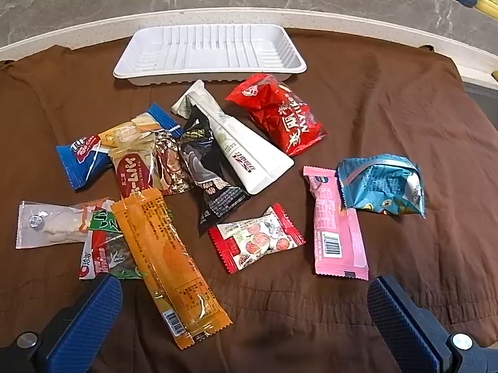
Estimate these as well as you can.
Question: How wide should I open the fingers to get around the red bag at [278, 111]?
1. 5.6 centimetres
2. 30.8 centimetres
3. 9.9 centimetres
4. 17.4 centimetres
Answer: 1

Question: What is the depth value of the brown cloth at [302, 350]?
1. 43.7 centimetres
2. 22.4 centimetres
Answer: 2

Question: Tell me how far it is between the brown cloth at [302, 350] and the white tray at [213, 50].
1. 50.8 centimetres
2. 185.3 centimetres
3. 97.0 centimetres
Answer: 1

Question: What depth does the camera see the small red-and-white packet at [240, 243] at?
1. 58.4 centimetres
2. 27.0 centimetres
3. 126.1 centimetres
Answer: 2

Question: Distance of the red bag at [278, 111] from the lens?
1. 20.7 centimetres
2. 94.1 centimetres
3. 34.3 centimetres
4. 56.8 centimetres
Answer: 3

